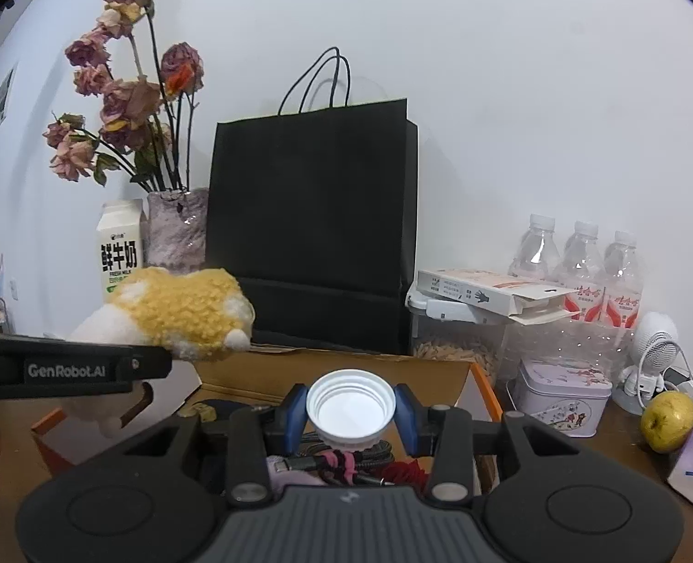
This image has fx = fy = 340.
1. distance camera the stiff white plastic cap at (350, 405)
Measure in inches.
5.1
2. distance camera the spot at pixel (246, 345)
Measure in inches.
7.1
3. distance camera the spot at pixel (293, 269)
Measure in inches.
14.8
4. distance camera the spot at pixel (472, 55)
Measure in inches.
14.3
